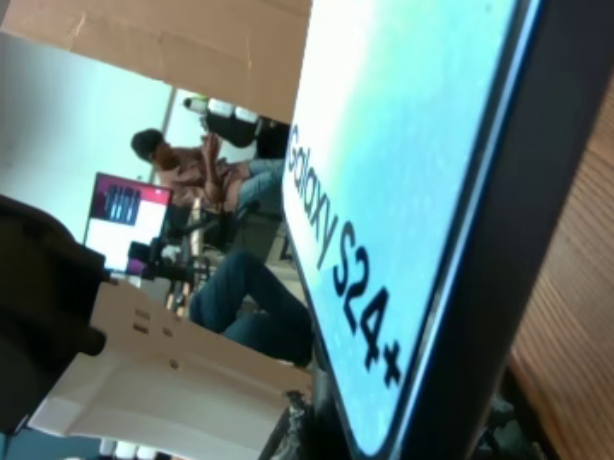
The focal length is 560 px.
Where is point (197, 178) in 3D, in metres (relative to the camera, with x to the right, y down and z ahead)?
(-0.602, -0.286, 3.159)

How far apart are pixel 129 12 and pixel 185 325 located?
0.556 metres

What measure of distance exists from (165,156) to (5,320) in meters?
3.064

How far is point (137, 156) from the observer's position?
11.437 feet

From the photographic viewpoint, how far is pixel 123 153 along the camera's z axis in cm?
349.1

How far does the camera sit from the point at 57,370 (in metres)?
0.236

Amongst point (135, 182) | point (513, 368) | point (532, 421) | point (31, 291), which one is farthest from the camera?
point (135, 182)

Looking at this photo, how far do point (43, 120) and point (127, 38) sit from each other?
3.039m

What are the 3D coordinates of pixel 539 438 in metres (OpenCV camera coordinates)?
(0.188, 0.168, 0.431)

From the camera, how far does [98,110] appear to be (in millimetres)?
3465

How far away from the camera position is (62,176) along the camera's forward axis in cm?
345.1

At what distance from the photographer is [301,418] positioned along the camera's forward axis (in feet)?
0.275

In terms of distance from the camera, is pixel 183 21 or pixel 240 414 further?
pixel 183 21

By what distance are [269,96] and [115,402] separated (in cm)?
59.1

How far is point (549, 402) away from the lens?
42.9 centimetres

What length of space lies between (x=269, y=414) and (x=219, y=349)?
4.2 cm

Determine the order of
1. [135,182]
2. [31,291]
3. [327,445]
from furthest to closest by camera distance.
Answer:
[135,182] → [31,291] → [327,445]

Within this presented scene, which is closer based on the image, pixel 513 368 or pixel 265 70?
pixel 513 368

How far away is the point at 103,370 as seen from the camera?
0.248 meters

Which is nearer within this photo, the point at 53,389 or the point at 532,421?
the point at 53,389

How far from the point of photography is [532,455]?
0.399m

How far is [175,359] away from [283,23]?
1.917 feet

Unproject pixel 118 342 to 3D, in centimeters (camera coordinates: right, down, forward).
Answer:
(-8.2, 4.9, 24.9)
